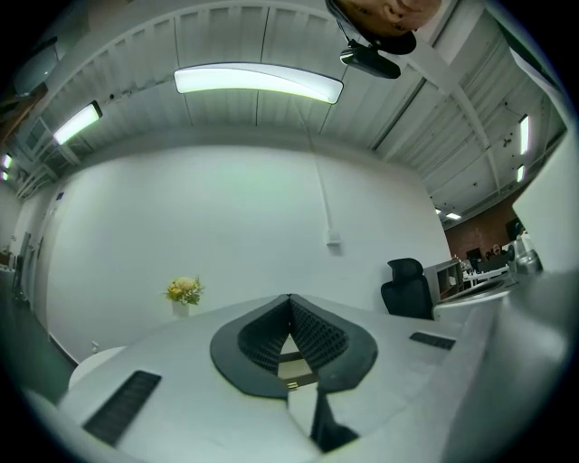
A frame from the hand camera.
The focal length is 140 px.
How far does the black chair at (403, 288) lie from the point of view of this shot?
around 70.4 cm
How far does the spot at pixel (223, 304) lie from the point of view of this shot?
around 62.3 cm
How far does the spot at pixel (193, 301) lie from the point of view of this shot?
around 42.0 cm
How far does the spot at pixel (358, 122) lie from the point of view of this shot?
around 122.0 cm
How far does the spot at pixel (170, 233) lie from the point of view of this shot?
around 69.5 cm
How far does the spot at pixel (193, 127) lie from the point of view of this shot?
around 109.4 cm
